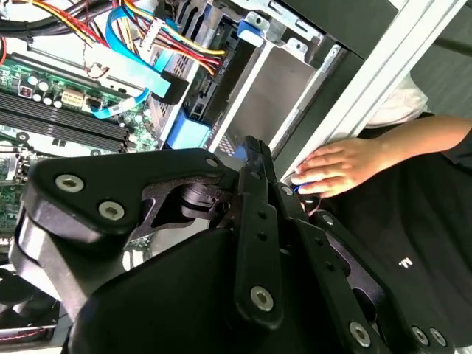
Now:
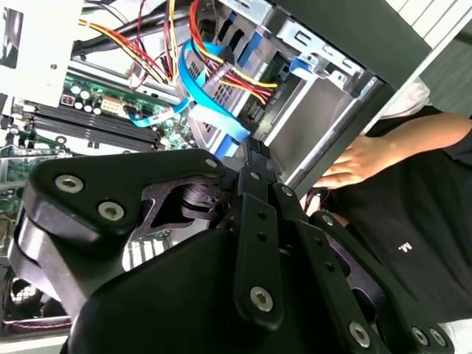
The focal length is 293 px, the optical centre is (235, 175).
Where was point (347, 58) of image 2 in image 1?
[300, 19]
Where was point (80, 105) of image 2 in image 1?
[38, 98]
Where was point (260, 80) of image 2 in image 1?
[208, 48]
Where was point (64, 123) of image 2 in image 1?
[24, 118]
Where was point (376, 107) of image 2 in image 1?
[344, 80]
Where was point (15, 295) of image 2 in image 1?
out of view
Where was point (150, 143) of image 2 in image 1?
[119, 141]
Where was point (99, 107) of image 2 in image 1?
[59, 100]
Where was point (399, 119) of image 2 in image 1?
[395, 125]
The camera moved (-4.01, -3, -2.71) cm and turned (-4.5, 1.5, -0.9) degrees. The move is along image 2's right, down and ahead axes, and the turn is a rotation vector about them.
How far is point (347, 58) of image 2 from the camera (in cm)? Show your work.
In image 1: (300, 19)
Lens distortion: small
With the camera's turn undone = (300, 19) rotated by (4.5, -1.5, 0.9) degrees = (298, -10)
Parallax in y = -10 − 58 = -68 px
Pixels from centre = -10 − 175 = -185 px
Depth = (focal length × move down − pixels from centre × move ahead) / parallax = (293 × (-3) − (-185) × (-2.71)) / (-68) = (-879 − 501.35) / (-68) = -1380.35 / (-68) = 20.3 cm
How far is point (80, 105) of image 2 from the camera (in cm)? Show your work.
In image 1: (38, 98)
Lens distortion: small
With the camera's turn undone = (38, 98) rotated by (4.5, -1.5, 0.9) degrees = (23, 68)
Parallax in x = 23 − 80 = -57 px
Pixels from centre = 23 − 235 = -212 px
Depth = (focal length × move right − pixels from centre × move ahead) / parallax = (293 × (-4.01) − (-212) × (-2.71)) / (-57) = (-1174.93 − 574.52) / (-57) = -1749.45 / (-57) = 30.7 cm
